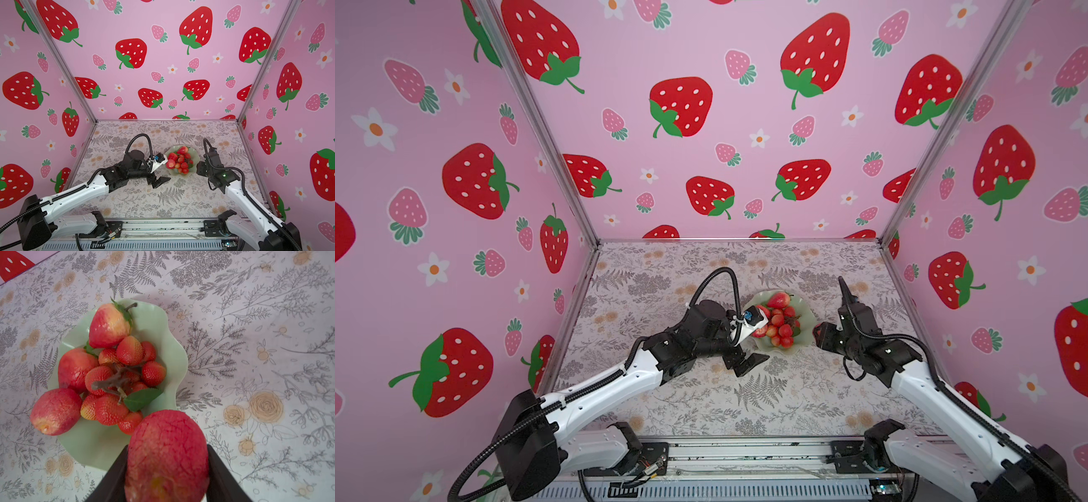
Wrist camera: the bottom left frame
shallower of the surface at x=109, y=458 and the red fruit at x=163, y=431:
red fruit at x=163, y=431
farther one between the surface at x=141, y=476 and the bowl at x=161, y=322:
bowl at x=161, y=322
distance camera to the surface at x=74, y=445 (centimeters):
21
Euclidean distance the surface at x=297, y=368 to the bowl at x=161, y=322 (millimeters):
190
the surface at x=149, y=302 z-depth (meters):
0.27
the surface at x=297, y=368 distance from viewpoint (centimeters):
18
